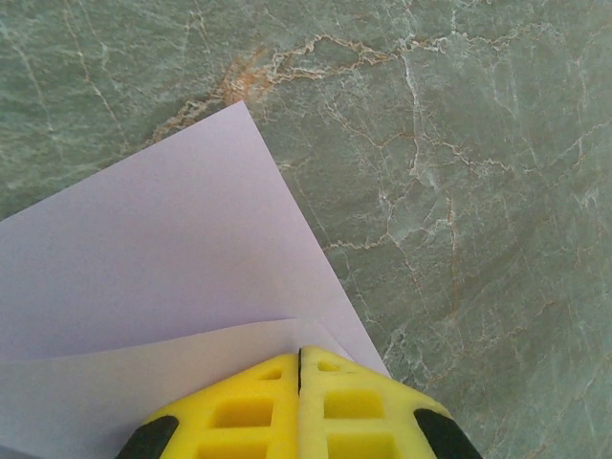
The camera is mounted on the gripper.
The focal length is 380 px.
Comparing the sheet @ (172,258) with the spot at (518,114), the object at greater depth is the spot at (518,114).
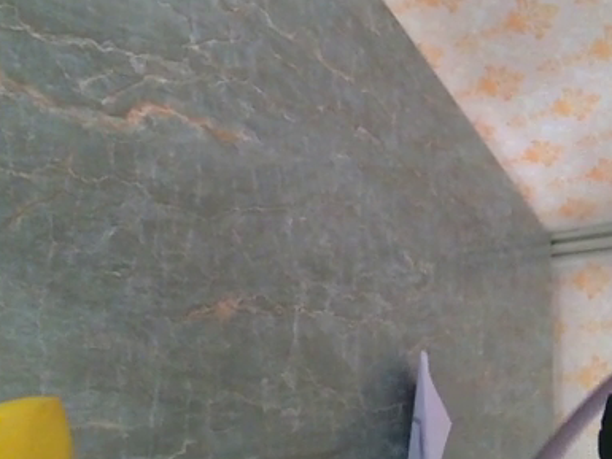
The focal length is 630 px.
Comparing the spot at (429,445) with the spot at (495,447), the object at greater depth is the spot at (495,447).
